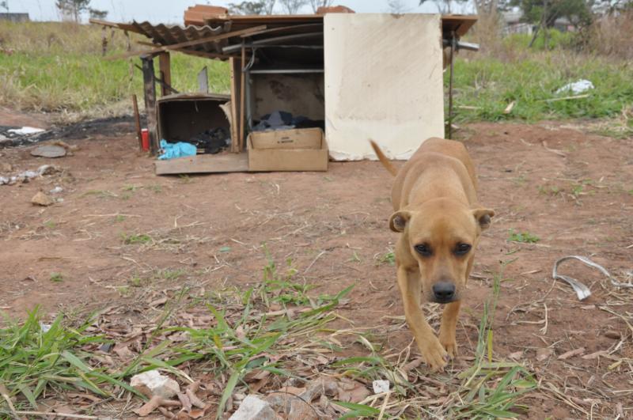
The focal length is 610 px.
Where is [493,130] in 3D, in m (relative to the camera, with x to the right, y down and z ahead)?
(3.06, -1.37, 10.59)

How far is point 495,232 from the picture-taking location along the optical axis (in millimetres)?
5477

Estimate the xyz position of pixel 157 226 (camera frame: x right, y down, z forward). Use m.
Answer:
(-1.56, 0.16, 6.00)

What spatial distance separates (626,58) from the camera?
16.0m

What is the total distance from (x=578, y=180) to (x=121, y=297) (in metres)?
5.52

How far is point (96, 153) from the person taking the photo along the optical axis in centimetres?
1003

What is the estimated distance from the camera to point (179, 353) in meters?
3.23

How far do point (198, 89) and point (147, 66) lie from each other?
559cm

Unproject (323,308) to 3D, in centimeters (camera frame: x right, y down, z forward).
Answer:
(4, 61, 377)

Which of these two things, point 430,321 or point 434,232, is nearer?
point 434,232

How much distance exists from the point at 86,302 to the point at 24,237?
199 centimetres

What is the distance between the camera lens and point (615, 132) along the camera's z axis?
32.3 ft

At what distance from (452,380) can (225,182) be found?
5.16m

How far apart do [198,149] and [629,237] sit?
6.71 metres

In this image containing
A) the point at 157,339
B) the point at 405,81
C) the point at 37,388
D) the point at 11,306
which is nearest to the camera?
the point at 37,388

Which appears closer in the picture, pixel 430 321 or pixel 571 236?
pixel 430 321

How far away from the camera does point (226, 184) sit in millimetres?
7645

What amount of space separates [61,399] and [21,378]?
0.68 ft

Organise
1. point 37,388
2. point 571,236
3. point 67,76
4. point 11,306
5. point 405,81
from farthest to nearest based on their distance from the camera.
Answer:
point 67,76
point 405,81
point 571,236
point 11,306
point 37,388

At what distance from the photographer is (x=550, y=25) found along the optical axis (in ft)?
89.2

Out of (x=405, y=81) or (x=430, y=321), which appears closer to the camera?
(x=430, y=321)

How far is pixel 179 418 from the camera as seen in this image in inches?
108

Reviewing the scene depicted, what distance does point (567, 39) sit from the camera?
20.7 meters
